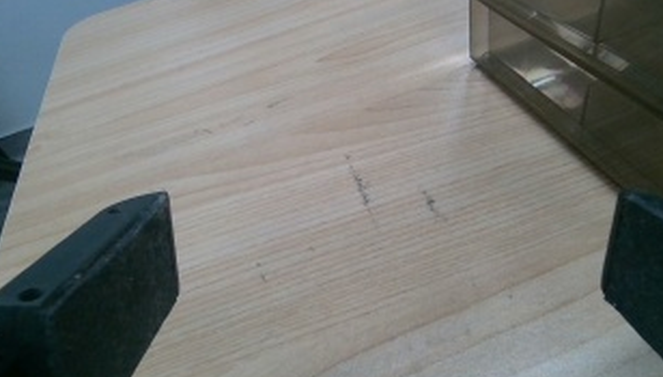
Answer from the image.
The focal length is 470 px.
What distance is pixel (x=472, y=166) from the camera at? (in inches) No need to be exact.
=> Depth: 7 inches.
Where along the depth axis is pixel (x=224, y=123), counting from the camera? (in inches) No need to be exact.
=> The depth is 9 inches.
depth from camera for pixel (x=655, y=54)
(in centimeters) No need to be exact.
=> It's roughly 12 centimeters from the lens.
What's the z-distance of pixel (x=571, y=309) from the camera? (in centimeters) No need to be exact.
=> Looks like 13 centimeters.
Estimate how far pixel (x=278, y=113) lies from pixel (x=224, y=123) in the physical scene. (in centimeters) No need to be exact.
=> It comes to 3 centimeters.
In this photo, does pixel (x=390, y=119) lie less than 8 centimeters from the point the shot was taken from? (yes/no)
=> No
